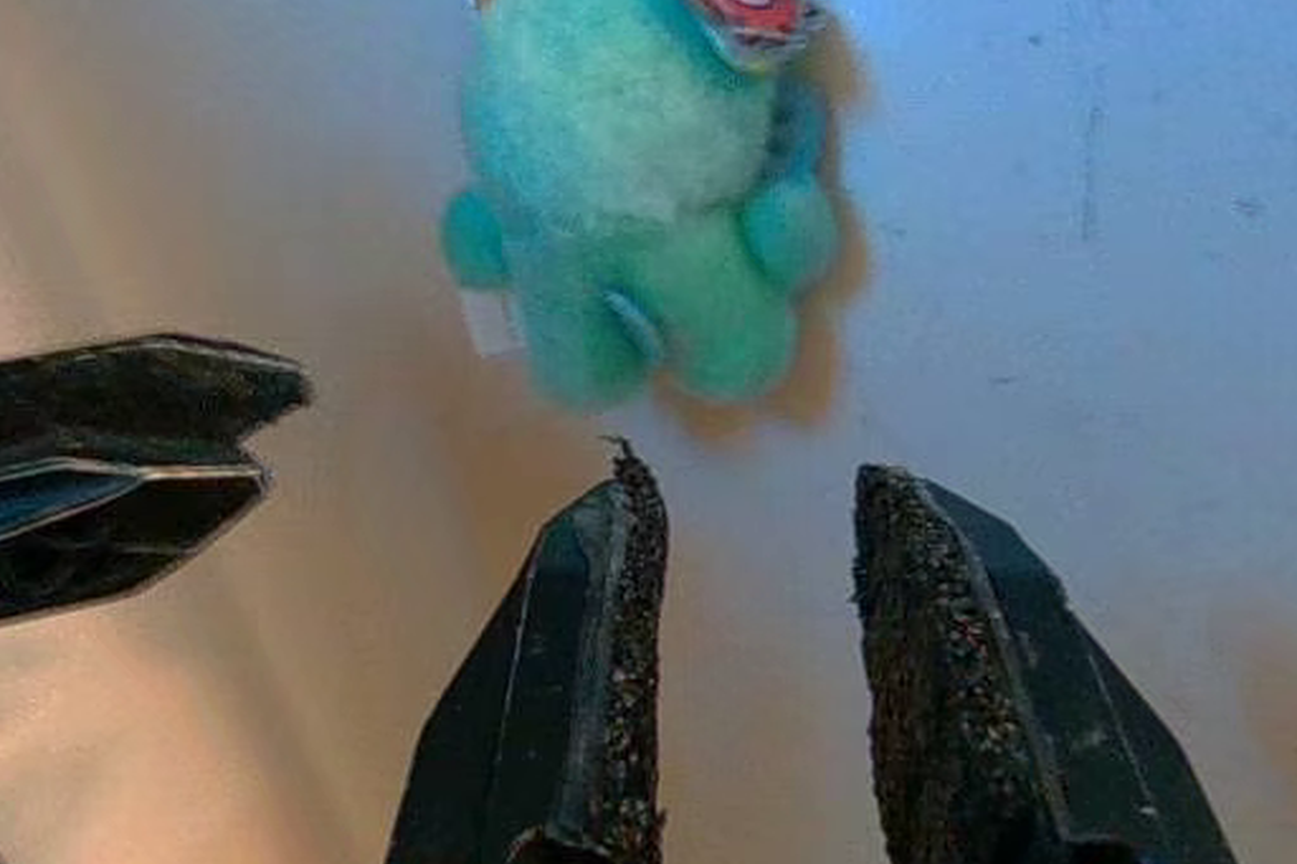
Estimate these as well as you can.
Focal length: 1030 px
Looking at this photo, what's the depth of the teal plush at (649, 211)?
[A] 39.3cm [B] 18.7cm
B
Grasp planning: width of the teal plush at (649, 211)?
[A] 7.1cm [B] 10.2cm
A
